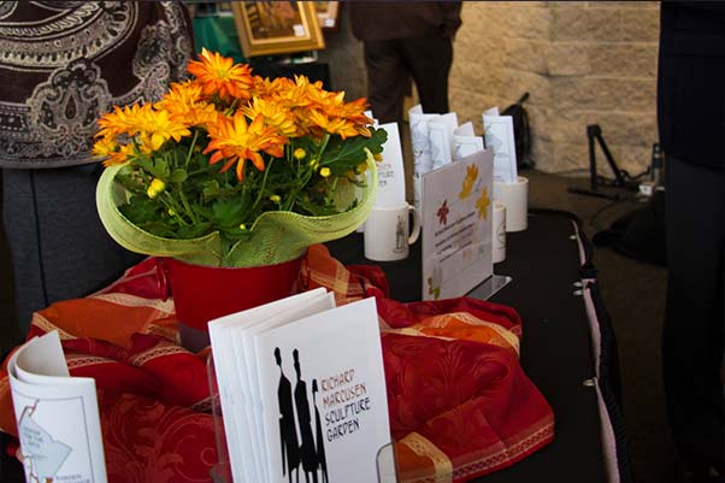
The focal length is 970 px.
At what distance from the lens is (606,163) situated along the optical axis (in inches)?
204

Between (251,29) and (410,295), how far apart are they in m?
4.58

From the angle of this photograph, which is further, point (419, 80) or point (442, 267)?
point (419, 80)

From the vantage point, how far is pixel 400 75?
4.84 m

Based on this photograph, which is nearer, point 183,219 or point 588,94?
point 183,219

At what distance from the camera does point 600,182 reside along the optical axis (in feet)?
16.6

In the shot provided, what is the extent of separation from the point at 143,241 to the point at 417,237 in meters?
0.80

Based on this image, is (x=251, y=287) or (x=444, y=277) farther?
(x=444, y=277)

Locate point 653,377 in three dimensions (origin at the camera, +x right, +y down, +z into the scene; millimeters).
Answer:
(841, 393, 2805)

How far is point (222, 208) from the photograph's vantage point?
107 cm

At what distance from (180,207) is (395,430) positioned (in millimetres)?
341

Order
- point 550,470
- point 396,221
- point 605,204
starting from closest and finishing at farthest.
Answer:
point 550,470, point 396,221, point 605,204

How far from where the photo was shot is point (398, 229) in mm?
1706

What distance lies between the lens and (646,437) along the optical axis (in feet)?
8.04

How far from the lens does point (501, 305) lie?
4.58ft

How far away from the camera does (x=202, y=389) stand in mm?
1076

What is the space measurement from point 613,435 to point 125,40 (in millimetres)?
1333

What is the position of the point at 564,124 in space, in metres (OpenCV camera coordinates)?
(1.08, -0.63, 5.21)

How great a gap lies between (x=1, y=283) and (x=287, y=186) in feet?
8.67

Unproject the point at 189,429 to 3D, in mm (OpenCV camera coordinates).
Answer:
(-176, 191, 986)

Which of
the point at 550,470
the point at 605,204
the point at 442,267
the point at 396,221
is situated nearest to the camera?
the point at 550,470

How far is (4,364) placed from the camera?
45.1 inches

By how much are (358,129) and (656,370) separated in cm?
199
